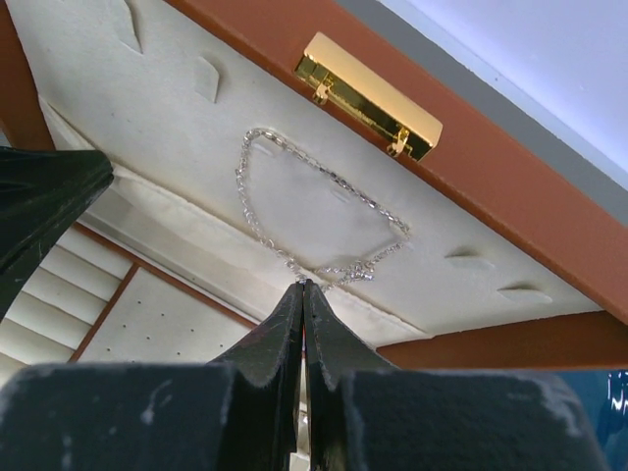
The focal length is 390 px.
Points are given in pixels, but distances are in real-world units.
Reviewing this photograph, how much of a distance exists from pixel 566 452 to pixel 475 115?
7.9 centimetres

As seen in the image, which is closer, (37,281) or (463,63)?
(37,281)

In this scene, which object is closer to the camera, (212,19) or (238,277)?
(212,19)

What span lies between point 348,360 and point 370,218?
6.8 centimetres

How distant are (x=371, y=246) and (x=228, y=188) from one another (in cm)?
6.4

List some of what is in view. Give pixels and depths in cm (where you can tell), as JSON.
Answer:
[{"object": "lid", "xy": [148, 109], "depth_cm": 13.9}, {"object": "chain", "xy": [257, 229]}]

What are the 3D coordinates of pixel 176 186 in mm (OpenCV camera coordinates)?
(-65, -25, 181)

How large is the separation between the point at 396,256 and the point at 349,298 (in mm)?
57

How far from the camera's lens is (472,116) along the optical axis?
9.0cm

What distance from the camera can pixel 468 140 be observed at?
8.8 cm

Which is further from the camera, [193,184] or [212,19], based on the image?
[193,184]

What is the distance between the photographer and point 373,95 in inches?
2.95

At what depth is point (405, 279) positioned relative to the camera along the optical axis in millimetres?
161

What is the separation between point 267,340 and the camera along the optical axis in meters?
0.089

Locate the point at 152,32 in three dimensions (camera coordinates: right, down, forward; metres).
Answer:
(-0.045, -0.058, 0.106)

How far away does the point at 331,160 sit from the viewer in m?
0.119

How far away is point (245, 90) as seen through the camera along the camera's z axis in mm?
109

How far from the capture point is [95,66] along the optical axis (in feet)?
0.429
